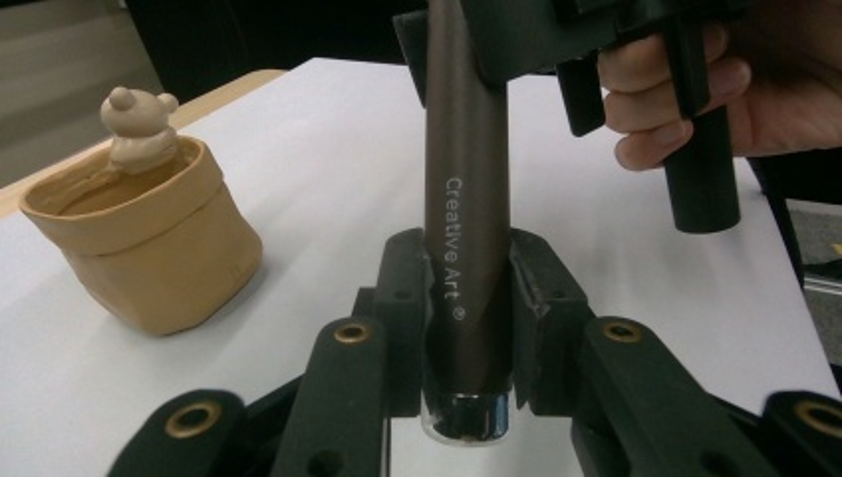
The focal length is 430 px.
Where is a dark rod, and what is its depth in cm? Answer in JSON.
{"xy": [465, 203], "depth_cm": 8.1}
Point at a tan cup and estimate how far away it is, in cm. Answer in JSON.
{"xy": [161, 249], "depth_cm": 18.7}
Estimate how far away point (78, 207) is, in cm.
20.3
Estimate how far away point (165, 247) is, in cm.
18.8
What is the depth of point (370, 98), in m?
0.459
